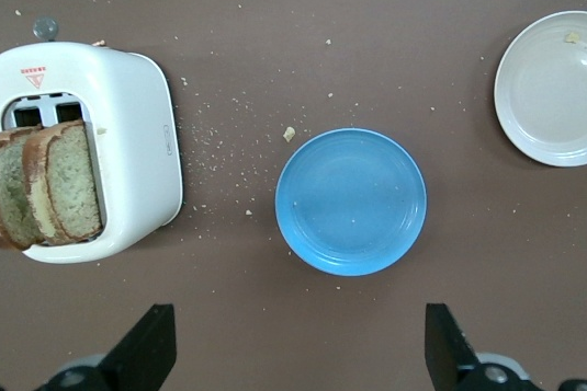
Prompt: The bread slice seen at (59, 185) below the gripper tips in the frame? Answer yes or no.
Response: no

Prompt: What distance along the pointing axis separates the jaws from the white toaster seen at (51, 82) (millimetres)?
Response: 250 mm

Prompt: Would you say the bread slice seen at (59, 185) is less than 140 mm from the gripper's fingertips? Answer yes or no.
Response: no

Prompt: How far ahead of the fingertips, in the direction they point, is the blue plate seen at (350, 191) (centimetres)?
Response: 40.8 cm

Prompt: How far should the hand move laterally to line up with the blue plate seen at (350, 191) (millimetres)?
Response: 39 mm right

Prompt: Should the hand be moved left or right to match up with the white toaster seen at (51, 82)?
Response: left

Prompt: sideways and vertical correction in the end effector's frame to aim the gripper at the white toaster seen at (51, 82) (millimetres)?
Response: 257 mm left, 108 mm up

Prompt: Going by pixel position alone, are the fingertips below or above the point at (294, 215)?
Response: below

